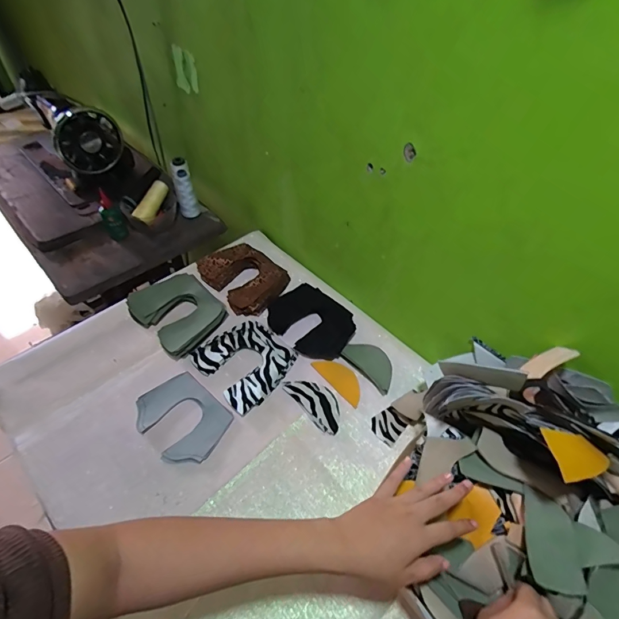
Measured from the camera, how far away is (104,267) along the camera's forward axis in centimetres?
84.8

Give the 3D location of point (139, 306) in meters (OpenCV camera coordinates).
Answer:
(-0.319, -0.006, 0.734)

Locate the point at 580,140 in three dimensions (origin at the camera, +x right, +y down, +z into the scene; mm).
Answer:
(264, -164, 385)

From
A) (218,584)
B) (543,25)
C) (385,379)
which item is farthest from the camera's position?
(385,379)

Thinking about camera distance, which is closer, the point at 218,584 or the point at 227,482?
the point at 218,584

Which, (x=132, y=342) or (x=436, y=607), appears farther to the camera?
(x=132, y=342)

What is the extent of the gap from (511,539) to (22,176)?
1287 millimetres

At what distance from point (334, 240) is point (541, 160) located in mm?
378

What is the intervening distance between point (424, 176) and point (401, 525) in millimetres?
426

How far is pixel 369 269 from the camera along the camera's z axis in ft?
2.28

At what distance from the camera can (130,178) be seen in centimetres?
101.3

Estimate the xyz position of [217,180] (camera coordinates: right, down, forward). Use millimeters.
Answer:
(-234, -327, 1008)

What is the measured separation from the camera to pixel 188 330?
705mm

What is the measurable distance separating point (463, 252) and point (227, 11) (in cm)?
53.8

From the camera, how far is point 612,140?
0.36 meters

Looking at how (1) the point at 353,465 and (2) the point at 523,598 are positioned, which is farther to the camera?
(1) the point at 353,465

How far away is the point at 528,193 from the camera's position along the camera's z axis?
444mm

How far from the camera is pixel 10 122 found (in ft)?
3.92

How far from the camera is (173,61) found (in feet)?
2.69

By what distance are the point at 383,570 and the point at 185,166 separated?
2.896 feet

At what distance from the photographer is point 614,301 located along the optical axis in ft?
1.41

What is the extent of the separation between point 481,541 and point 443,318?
31.1 centimetres

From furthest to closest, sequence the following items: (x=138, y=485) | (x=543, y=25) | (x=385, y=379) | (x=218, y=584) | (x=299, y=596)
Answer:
(x=385, y=379)
(x=138, y=485)
(x=299, y=596)
(x=543, y=25)
(x=218, y=584)
